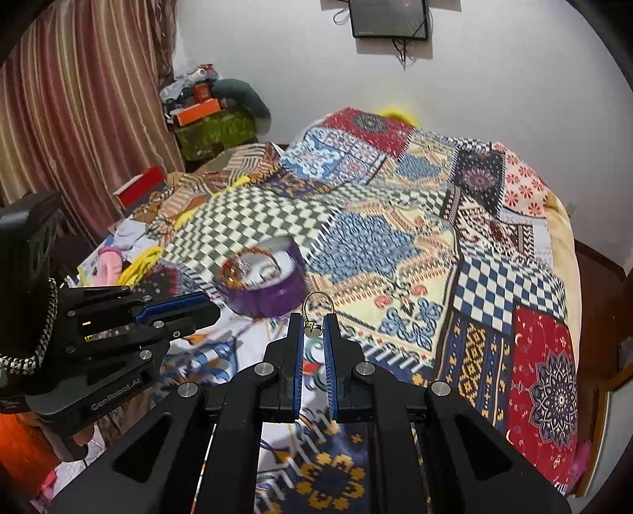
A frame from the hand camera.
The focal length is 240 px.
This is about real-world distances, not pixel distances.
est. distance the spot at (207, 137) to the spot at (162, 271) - 54.1 in
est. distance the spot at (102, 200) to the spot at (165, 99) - 33.8 in
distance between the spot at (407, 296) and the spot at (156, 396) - 9.4 in
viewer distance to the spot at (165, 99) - 50.1 in
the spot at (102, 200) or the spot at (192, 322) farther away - the spot at (102, 200)
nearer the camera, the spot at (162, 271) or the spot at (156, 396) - the spot at (156, 396)
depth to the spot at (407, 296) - 8.4 in
